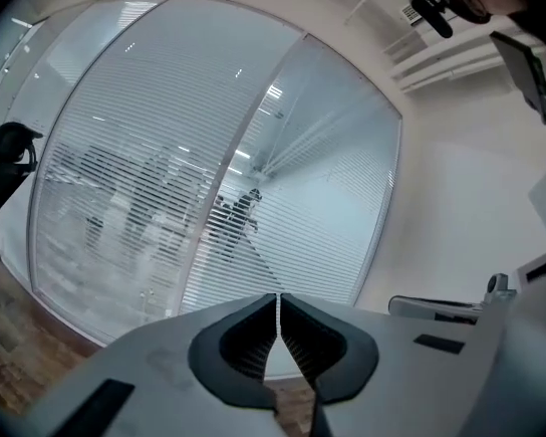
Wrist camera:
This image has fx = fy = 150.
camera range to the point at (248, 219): 67 centimetres
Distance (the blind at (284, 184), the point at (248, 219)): 24 centimetres
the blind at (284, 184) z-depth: 71 centimetres
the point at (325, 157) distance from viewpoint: 77 centimetres
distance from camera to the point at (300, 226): 75 centimetres
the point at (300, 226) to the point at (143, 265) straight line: 76 centimetres
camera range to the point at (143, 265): 54 centimetres
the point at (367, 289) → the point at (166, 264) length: 129 centimetres
